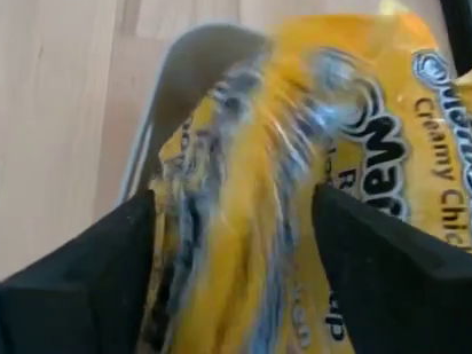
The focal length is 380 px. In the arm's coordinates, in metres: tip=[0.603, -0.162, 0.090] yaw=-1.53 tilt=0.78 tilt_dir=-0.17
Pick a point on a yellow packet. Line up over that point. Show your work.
Yellow packet: pixel (249, 205)
Going straight down, the gripper lands at: (228, 210)
Offset right in the picture ≈ 0.002 m
Offset up in the picture ≈ -0.001 m
Picture right, in the arm's axes = (cos(yaw), sin(yaw)) = (cos(-1.53), sin(-1.53)) = (0.041, -0.999)
Picture up, in the arm's axes = (-sin(yaw), cos(yaw)) = (0.999, 0.041)
Move = offset right · picture right + offset up · picture up = 0.002 · (0.041, -0.999) + (-0.001) · (0.999, 0.041) = (-0.001, -0.002) m
Goal = tip + move = (0.603, -0.162) + (-0.001, -0.002) = (0.602, -0.164) m
Length of the move = √((-0.001)² + (-0.002)²) = 0.002 m
Lined up to begin with (within 0.02 m)? 0.002 < 0.02, so yes
